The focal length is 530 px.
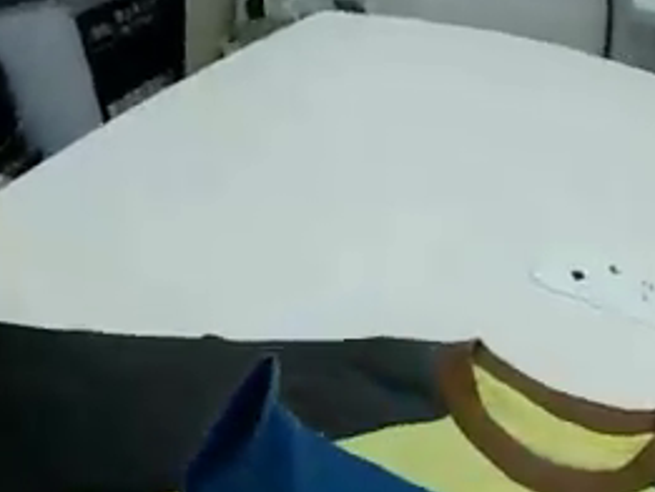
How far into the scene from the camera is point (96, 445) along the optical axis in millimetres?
220

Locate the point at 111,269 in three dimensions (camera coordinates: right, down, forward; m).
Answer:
(-0.144, 0.016, 0.335)

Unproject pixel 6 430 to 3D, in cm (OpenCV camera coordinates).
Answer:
(-15.7, 9.5, 21.8)

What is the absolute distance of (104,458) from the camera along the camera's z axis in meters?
0.215

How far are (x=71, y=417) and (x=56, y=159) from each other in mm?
334

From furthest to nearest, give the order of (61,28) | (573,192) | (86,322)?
(61,28) → (573,192) → (86,322)

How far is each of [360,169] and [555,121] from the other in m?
0.255

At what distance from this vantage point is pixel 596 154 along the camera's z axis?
0.477m

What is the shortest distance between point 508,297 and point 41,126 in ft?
7.273

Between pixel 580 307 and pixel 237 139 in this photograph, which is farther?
pixel 237 139

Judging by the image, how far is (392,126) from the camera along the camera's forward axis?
0.507m

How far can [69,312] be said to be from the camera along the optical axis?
30.0cm

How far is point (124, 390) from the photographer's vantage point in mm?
249

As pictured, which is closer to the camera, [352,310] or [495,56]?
[352,310]

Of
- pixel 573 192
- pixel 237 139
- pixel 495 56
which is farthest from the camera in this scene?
pixel 495 56

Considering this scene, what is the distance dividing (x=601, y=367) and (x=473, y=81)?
43.4 centimetres

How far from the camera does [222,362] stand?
0.270 metres

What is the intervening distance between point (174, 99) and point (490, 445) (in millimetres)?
509

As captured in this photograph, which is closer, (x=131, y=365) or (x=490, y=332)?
(x=131, y=365)

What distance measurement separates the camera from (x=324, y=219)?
0.382 m

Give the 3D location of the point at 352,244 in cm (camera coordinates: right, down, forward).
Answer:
(1.7, -0.1, 35.7)

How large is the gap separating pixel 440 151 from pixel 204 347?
0.942 ft

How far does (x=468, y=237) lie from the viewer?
0.365m
